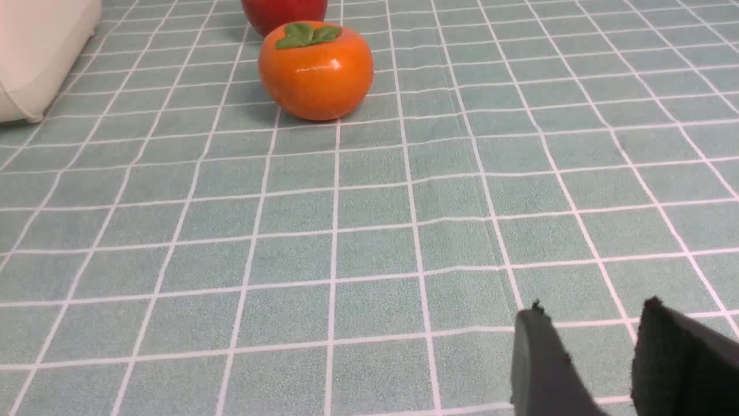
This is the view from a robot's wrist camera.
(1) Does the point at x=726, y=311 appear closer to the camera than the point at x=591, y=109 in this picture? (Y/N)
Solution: Y
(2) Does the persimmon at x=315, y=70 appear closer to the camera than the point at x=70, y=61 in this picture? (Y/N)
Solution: Y
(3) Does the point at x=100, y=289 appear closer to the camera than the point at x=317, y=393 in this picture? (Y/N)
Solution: N
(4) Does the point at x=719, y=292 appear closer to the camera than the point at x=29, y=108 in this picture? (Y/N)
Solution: Y
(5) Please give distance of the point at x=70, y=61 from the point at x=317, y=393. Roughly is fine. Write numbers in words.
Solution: Three hundred ninety-eight millimetres
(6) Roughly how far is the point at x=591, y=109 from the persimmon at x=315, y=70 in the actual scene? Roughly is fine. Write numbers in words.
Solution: Two hundred eight millimetres
